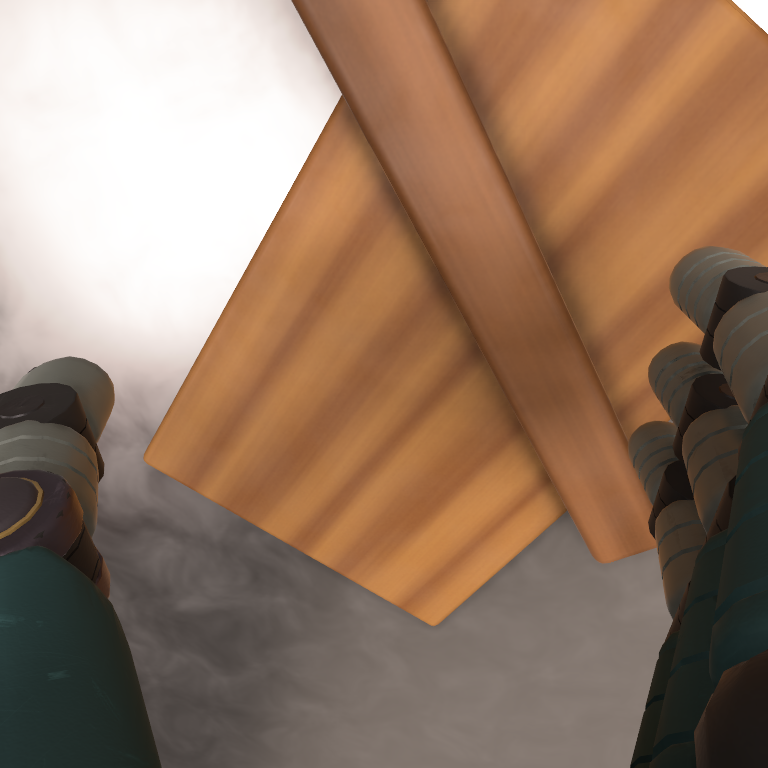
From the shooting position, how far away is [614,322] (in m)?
0.288

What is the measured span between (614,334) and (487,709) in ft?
1.199

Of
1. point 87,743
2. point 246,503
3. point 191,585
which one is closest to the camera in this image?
point 87,743

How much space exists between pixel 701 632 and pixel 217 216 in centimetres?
29.0

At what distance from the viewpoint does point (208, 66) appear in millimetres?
265

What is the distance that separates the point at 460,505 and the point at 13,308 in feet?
1.054

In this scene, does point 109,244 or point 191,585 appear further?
point 191,585

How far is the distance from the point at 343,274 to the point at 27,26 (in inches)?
7.96

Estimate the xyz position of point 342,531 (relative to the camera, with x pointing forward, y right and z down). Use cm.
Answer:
(37.3, -3.0, 10.6)

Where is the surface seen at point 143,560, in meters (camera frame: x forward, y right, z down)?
(0.425, -0.197, 0.145)

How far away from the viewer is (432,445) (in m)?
0.334

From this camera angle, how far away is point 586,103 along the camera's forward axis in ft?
0.801

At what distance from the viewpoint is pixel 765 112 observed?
0.783 feet

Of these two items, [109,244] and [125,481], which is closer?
[109,244]

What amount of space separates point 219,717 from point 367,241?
1.609 ft

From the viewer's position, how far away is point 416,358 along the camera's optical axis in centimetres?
30.9

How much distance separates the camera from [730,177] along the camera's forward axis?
0.825ft

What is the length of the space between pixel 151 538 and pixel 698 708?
411 millimetres

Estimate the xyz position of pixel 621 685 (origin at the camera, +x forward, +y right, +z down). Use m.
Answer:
(0.433, 0.199, 0.252)

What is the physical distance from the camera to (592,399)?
0.284 m

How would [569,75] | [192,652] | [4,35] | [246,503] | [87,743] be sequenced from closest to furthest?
[87,743], [569,75], [4,35], [246,503], [192,652]

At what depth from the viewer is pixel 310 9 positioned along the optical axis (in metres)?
0.220

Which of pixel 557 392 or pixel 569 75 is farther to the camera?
pixel 557 392
